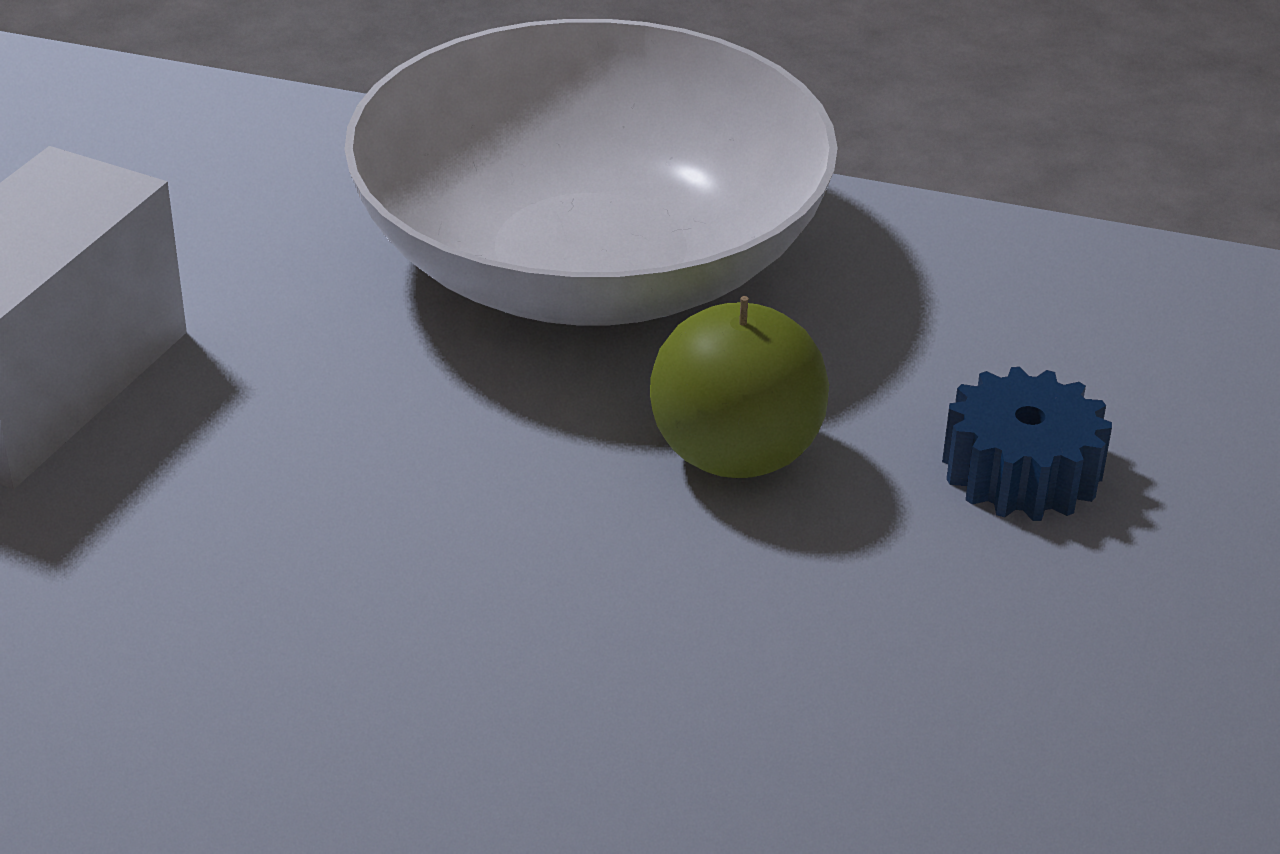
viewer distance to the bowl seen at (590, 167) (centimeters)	93
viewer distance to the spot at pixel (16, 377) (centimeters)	76
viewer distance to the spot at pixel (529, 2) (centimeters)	234
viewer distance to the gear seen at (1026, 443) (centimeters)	77
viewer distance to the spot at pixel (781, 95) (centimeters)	90
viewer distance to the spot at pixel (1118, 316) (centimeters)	87
